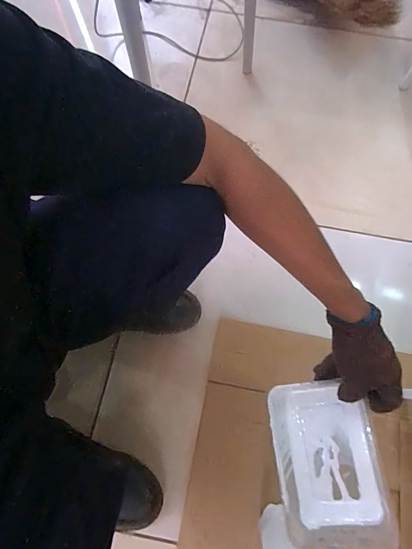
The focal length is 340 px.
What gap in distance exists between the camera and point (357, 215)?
74.2 cm

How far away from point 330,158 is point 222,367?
54.4 cm

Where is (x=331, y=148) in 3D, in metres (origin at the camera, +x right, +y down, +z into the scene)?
(0.307, -0.307, 0.804)

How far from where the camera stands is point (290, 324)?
0.710 metres

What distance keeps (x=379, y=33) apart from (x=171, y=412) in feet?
3.626

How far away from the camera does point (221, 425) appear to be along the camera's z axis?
647 mm

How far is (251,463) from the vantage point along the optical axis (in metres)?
0.624

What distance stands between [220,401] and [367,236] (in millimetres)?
461

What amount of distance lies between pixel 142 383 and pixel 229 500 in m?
0.244

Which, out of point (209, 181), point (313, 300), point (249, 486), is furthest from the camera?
point (313, 300)

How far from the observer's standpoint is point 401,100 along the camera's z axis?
2.696ft

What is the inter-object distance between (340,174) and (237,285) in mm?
360

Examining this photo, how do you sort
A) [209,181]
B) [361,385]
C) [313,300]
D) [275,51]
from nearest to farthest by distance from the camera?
1. [209,181]
2. [361,385]
3. [313,300]
4. [275,51]

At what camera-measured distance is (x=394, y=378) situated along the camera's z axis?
0.385 m

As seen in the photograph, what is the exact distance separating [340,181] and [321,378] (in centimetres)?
51.5

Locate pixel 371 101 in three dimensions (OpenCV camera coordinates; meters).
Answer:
(0.425, -0.444, 0.831)

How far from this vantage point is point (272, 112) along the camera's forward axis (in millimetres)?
848

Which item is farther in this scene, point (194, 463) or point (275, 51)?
point (275, 51)

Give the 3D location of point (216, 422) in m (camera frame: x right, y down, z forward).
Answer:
(0.021, 0.267, 0.649)

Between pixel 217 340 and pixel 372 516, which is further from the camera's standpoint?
pixel 217 340

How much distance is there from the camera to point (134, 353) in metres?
0.674

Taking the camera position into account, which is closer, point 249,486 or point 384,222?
point 249,486

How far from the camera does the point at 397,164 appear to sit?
2.530ft
